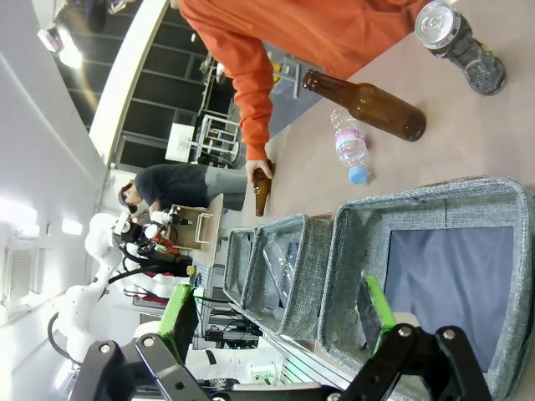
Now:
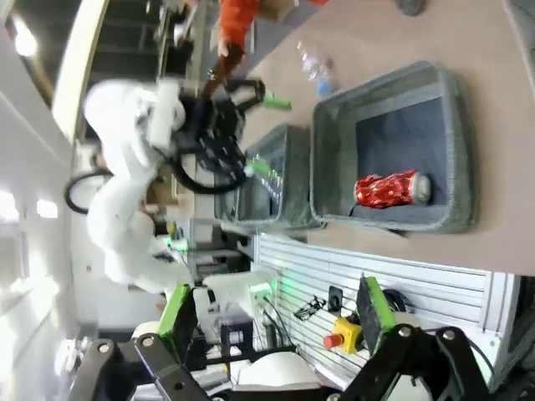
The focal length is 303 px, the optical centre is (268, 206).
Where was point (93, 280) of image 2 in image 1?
[109, 305]
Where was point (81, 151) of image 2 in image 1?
[115, 174]
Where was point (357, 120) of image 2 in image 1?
[392, 229]
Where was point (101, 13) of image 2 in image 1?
[149, 40]
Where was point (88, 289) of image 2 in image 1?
[102, 311]
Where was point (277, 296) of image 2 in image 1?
[280, 380]
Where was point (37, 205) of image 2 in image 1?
[62, 223]
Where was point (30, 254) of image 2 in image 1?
[46, 270]
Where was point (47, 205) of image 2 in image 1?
[71, 225]
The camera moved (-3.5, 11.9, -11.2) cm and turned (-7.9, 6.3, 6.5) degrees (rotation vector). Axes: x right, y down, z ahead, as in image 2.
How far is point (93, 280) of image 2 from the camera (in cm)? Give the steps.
Match in image 1: (109, 305)
Lens distortion: too large to triangulate
Depth by eye ≈ 485.7 cm
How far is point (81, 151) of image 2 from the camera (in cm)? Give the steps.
Match in image 1: (115, 174)
Lens distortion: too large to triangulate
Depth by eye ≈ 518.4 cm
